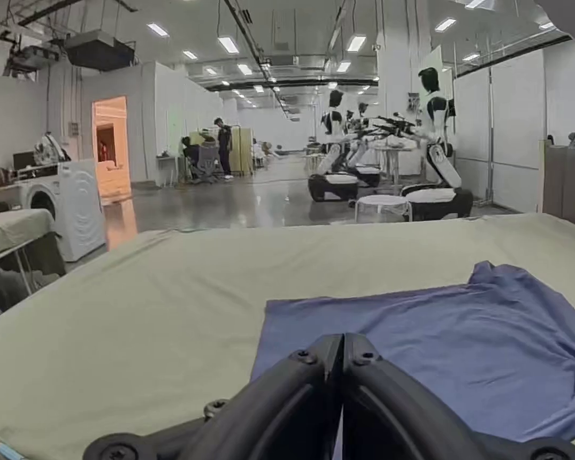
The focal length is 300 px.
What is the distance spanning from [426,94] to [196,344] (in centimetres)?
299.2

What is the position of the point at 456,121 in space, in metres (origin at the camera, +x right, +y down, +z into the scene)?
(2.517, -1.642, 3.886)

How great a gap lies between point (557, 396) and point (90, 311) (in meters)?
0.92

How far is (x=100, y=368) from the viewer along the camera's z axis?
447mm

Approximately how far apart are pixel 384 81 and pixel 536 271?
6230 millimetres

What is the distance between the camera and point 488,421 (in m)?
0.27

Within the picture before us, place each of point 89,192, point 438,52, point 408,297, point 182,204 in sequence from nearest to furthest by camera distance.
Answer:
point 408,297, point 89,192, point 438,52, point 182,204

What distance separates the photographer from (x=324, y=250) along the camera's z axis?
3.217 ft

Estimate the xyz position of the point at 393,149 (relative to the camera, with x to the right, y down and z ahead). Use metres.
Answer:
(1.466, -1.128, 3.963)

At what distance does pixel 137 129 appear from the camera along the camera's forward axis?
6.78 meters

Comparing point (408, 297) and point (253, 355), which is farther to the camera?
point (408, 297)

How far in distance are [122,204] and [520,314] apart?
633.9 cm

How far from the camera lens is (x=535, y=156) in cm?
226.2

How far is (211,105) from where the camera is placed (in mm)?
7857

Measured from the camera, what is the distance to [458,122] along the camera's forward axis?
385.4 centimetres

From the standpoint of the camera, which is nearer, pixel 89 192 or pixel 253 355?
pixel 253 355

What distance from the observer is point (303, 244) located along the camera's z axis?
1.06m

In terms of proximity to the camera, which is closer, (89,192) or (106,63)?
(89,192)

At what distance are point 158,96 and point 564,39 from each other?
10756 millimetres

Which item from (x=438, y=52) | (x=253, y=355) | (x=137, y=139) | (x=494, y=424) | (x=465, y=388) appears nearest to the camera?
(x=494, y=424)

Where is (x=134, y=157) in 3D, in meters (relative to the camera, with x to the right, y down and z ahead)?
(-3.888, -1.711, 6.957)

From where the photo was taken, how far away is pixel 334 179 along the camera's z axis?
409.8cm

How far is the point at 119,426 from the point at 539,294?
2.619ft
